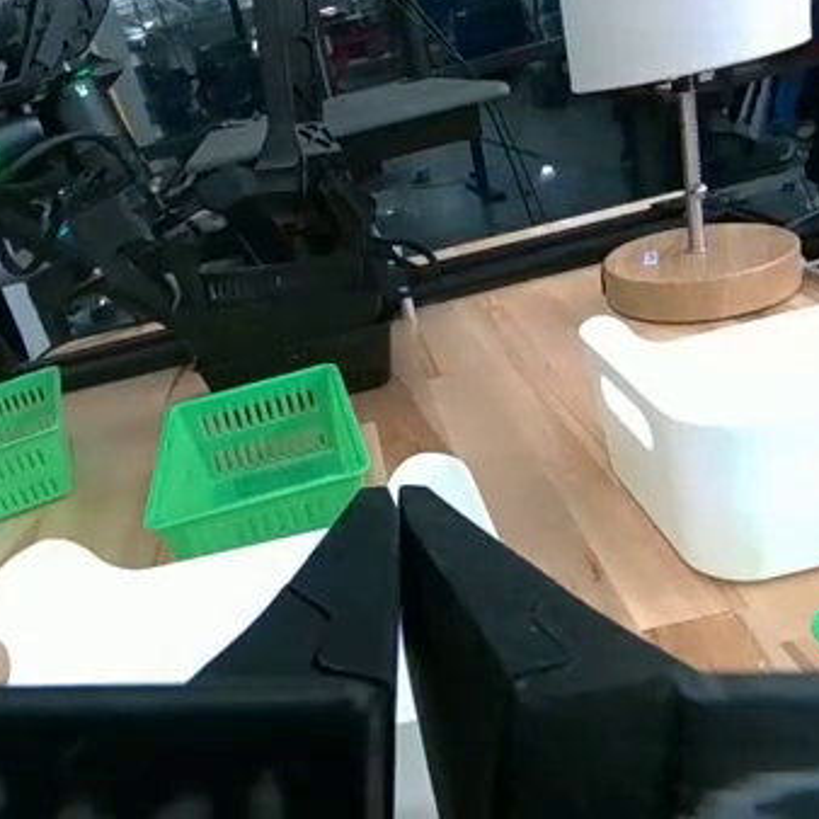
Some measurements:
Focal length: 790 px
Question: Which way, and how far, should the hand shift sideways to be centered on the white basket near (141, 614)?
1) 9.8 cm to the right
2) 9.8 cm to the left
Answer: 2

Question: How far forward of the tool tip is the white basket near (141, 614), along the tool axis?
1) 89.7 cm
2) 43.2 cm
3) 186.3 cm
4) 20.8 cm
Answer: 4

Question: Which way, up or down in its own camera frame, should the end effector shift to point directly at the white basket near (141, 614)?
1) up
2) down
Answer: 2

